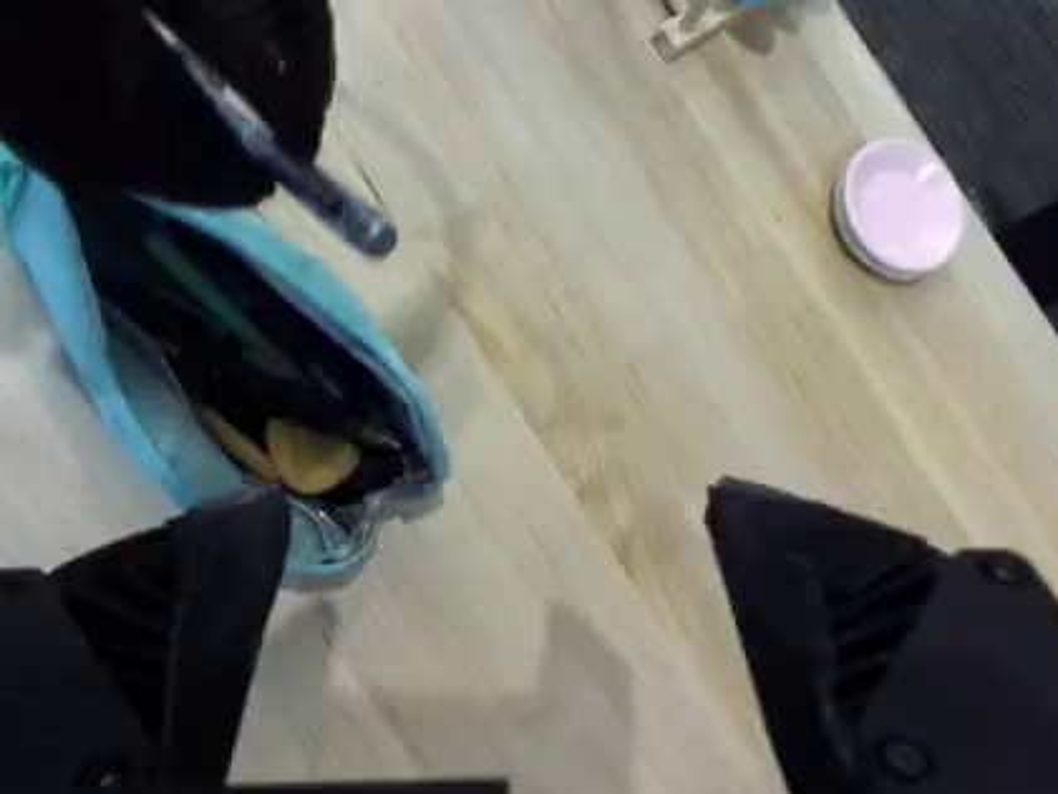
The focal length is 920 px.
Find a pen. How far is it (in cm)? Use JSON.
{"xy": [290, 167], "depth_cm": 23.8}
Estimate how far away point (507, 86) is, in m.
0.492
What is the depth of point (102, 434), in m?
0.413
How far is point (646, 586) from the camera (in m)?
0.463
